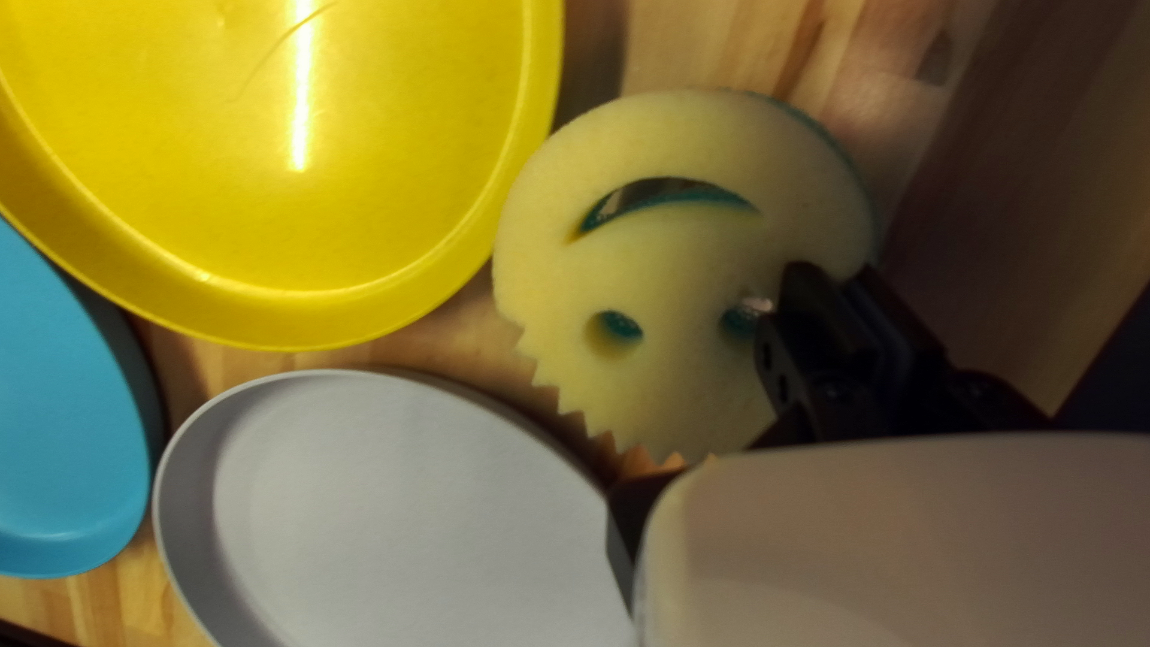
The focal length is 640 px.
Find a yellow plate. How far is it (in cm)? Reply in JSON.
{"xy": [265, 149], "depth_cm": 24.1}
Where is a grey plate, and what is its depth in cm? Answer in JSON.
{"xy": [377, 515], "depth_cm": 31.2}
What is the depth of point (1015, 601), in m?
0.06
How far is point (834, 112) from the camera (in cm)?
20.3
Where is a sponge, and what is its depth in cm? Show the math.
Position in the image: (625, 284)
Endpoints: (579, 410), (764, 98)
Size in the image = √((764 − 579)² + (410 − 98)²) = 363 px
Real size ≈ 9.1 cm
Distance from the camera = focal length × real size ÷ size in the image = 640 × 9.1 ÷ 363 = 16.0 cm
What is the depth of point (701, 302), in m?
0.16
